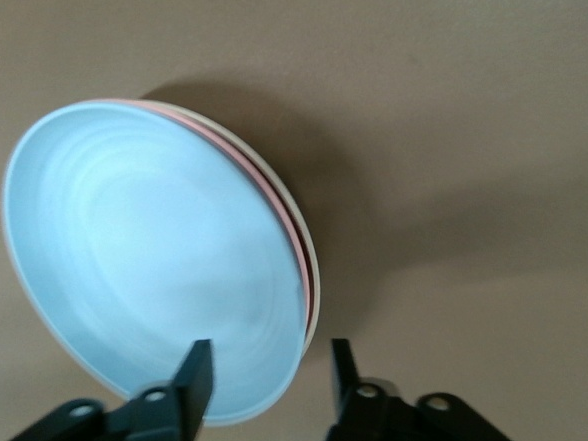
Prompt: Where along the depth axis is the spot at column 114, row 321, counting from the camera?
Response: 10.7 inches

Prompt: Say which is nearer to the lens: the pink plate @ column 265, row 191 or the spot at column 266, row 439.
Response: The pink plate @ column 265, row 191

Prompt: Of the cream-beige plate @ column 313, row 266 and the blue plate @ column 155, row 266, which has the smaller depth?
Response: The cream-beige plate

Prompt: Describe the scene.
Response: A stack of round, differently coloured dishes sits against a plain beige-brown surface, with a light blue one in front. Two black gripper fingers reach in from the bottom edge. Soft shadows fall on the surface to the right of the stack.

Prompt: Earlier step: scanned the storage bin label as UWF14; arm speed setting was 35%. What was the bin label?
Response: The storage bin label was UWF14.

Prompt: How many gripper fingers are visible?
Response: Two

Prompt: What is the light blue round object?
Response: A plate

